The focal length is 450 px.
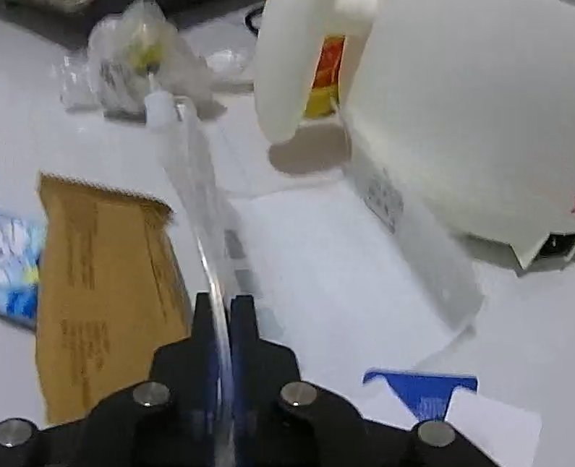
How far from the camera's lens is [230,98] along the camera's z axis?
29.6 cm

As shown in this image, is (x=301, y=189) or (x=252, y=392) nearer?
(x=252, y=392)

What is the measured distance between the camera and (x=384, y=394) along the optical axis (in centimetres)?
15.6

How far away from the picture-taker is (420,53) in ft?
0.539

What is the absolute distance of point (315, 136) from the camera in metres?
0.273

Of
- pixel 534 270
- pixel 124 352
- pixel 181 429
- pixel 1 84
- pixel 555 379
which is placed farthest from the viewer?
pixel 1 84

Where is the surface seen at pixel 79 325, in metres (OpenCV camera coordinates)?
(-0.068, 0.032, 0.135)

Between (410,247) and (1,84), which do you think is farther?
(1,84)

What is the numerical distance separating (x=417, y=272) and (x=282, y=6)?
0.442ft

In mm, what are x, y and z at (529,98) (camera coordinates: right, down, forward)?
(94, -48, 145)

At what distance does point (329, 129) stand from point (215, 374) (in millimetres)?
216

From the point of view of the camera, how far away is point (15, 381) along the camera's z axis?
0.146 m

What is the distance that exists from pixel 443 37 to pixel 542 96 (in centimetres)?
4.5

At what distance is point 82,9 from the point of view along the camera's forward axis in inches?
10.91

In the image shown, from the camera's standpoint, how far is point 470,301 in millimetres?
178

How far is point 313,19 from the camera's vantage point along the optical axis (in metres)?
0.172

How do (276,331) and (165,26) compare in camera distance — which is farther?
(165,26)

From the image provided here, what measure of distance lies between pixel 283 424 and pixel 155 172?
18.7 cm

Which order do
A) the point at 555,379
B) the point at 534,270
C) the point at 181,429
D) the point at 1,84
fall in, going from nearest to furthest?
the point at 181,429, the point at 555,379, the point at 534,270, the point at 1,84

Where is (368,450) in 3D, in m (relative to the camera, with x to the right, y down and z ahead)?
(0.015, 0.037, 0.070)

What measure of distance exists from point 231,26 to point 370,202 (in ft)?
0.847

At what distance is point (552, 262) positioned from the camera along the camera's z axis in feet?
0.717

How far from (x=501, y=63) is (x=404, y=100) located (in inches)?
1.93
